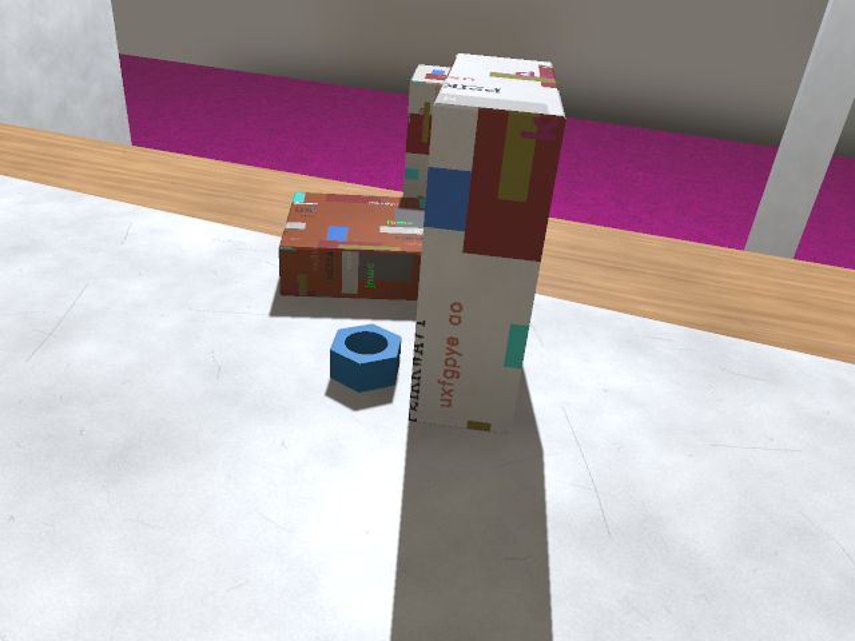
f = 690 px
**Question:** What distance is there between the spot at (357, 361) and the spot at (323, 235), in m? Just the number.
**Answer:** 0.089

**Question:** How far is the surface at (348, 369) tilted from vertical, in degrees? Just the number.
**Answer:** 0

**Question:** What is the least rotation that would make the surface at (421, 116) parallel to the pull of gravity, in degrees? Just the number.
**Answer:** 0

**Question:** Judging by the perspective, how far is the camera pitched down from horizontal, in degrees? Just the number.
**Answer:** 30

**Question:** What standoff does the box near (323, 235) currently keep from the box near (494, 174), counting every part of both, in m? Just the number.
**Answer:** 0.005

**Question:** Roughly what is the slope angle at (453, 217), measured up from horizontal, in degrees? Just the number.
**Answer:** 90

